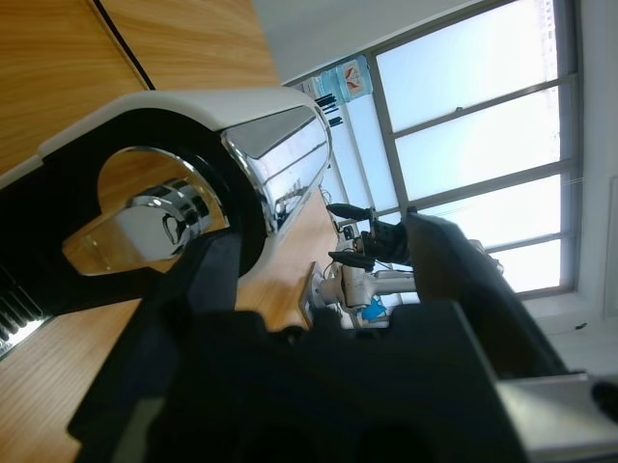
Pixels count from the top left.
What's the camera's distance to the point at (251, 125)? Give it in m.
approx. 0.138 m

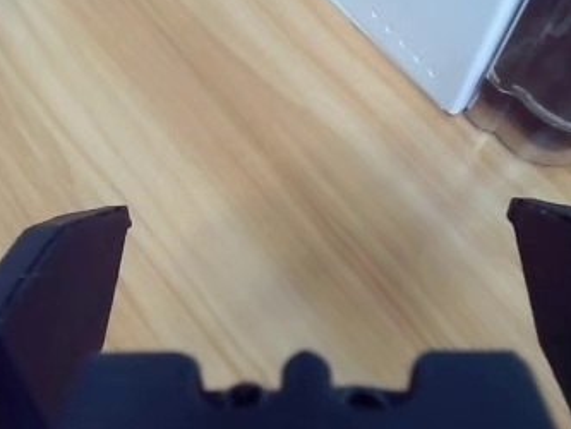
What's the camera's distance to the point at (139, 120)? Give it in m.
approx. 0.300 m

